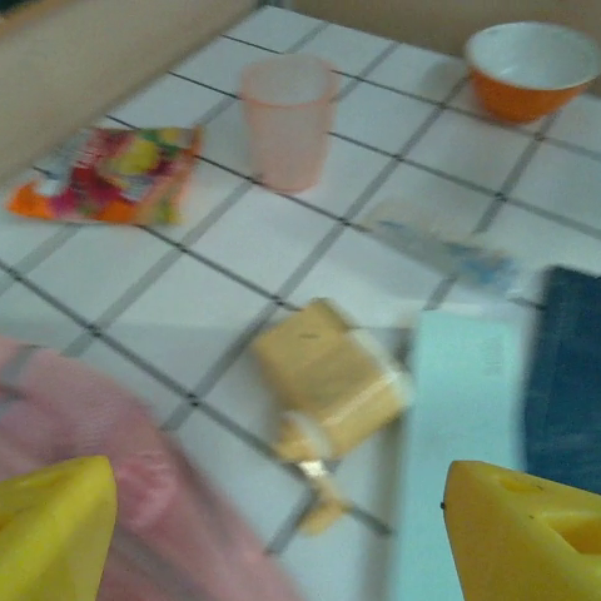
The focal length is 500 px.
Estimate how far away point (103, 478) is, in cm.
8.7
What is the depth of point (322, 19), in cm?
67.6
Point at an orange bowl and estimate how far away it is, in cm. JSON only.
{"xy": [534, 69], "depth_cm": 49.9}
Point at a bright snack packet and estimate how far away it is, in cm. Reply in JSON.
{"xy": [113, 177], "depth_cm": 42.5}
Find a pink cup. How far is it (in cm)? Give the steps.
Location: (288, 120)
Opposite edges: (289, 54), (289, 193)
Span in the image = 193 - 54 = 139 px
Actual span ≈ 11.4 cm
Distance = focal length * actual span / span in the image = 500 * 11.4 / 139 = 41.0 cm
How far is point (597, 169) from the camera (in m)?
0.446
